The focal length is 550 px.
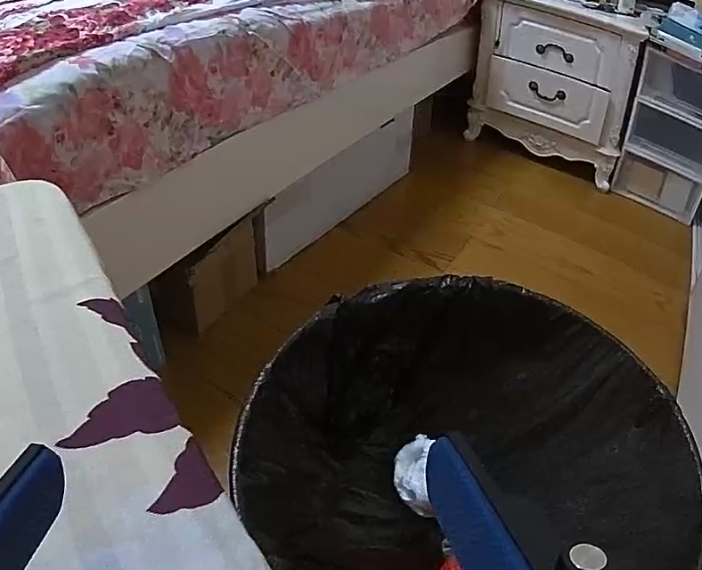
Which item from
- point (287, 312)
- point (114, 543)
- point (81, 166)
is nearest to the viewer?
point (114, 543)

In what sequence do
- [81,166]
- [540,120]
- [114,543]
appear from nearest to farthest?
1. [114,543]
2. [81,166]
3. [540,120]

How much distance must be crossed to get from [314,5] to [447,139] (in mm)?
1005

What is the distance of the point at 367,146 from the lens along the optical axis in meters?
1.36

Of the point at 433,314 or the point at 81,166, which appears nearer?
the point at 433,314

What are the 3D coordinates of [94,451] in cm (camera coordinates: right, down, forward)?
(-9.1, 6.0, 17.5)

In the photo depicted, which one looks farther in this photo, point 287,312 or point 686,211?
point 686,211

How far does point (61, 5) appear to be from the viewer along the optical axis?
0.73m

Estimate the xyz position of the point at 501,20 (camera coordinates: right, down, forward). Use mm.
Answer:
(512, -831, 1557)

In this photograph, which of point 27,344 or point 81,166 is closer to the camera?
point 27,344

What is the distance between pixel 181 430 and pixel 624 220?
1689 millimetres

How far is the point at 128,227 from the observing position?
748 mm

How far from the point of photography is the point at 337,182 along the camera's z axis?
1316 millimetres

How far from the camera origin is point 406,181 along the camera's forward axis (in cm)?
161.4

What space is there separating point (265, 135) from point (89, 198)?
1.235 feet

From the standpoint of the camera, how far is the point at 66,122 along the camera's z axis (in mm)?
575

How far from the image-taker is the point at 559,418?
0.35m

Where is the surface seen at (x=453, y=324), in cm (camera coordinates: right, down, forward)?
(7.2, 2.7, 37.8)

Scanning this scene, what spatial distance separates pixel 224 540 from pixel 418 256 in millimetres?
1207

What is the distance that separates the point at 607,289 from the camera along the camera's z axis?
4.267 feet

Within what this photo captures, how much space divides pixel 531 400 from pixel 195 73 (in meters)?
0.64

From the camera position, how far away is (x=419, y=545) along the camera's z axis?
329 millimetres

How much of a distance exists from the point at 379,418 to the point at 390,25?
40.72 inches
